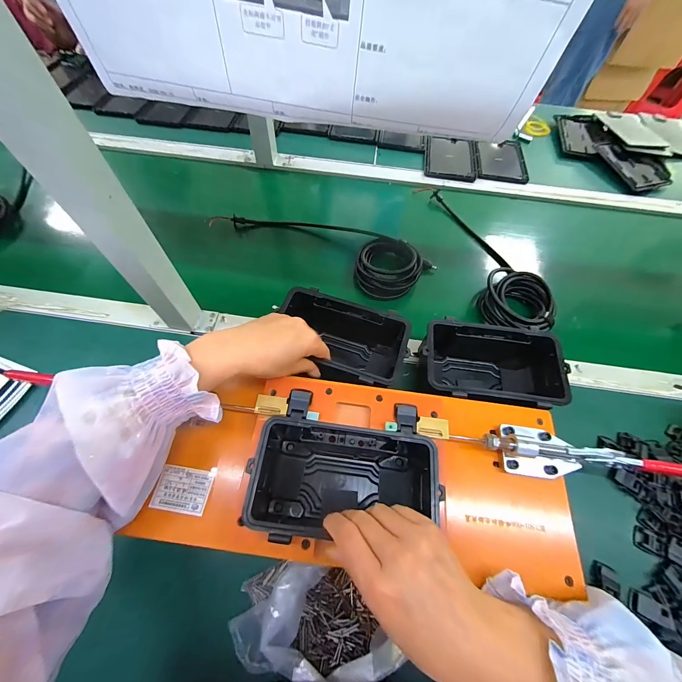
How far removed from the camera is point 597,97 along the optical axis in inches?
73.75

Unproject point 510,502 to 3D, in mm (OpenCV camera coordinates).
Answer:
(176, 168, 307)

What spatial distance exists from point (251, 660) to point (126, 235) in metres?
0.455

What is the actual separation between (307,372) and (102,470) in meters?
0.210

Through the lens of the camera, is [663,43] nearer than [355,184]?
No

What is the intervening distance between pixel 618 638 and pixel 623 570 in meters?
0.194

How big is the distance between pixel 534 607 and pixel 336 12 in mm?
419

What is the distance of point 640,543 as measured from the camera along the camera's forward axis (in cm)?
35.9

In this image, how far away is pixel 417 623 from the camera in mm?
193

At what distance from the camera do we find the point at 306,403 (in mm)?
312

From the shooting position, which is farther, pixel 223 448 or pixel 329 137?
pixel 329 137

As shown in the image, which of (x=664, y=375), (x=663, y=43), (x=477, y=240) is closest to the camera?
(x=664, y=375)

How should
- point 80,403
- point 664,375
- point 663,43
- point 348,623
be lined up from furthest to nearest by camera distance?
point 663,43 → point 664,375 → point 348,623 → point 80,403

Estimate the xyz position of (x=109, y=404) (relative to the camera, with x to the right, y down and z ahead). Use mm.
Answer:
(-181, 49, 231)

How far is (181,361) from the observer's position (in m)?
0.257

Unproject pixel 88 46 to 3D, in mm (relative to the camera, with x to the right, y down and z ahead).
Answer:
(-169, -198, 198)

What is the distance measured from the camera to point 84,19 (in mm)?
187

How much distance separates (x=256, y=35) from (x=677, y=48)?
2754 mm

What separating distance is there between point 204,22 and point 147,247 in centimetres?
24.2

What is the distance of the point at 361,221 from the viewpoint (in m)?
0.708

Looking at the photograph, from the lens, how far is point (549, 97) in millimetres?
1623

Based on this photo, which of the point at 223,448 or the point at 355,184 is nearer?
the point at 223,448

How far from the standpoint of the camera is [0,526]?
195 millimetres
